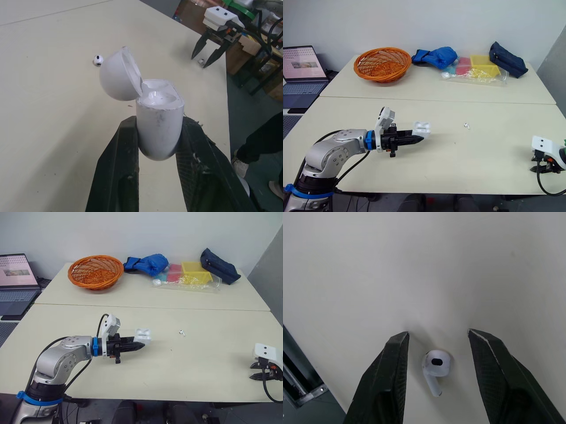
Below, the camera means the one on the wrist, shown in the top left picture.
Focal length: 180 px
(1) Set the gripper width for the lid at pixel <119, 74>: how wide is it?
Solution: Around 1.7 cm across.
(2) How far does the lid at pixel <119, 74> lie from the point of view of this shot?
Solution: That's 6.8 cm.
